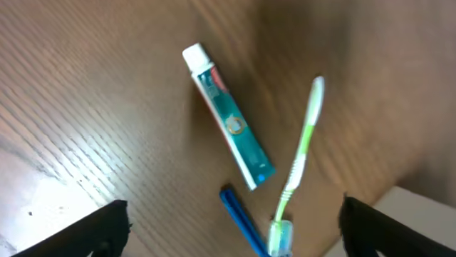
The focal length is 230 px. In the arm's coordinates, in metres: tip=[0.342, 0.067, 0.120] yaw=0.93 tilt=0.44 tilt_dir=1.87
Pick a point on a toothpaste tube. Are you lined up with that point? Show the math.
Toothpaste tube: pixel (257, 168)
Spot straight below the gripper: (191, 150)
Gap right in the picture ≈ 0.064 m
Gap up in the picture ≈ -0.019 m
Picture right, in the arm's axes = (cos(yaw), sin(yaw)) = (cos(0.93), sin(0.93)) = (0.598, 0.802)
Picture up, in the arm's axes = (-sin(yaw), cos(yaw)) = (-0.802, 0.598)
Move = gap right * picture right + gap up * picture up = 0.064 * (0.598, 0.802) + (-0.019) * (-0.802, 0.598) = (0.054, 0.040) m
Goal = tip + move = (0.342, 0.067) + (0.054, 0.040) = (0.396, 0.107) m
Distance to move = sqrt(0.054^2 + 0.040^2) = 0.067 m
Lined up (within 0.02 m)? 0.067 >= 0.02, so no
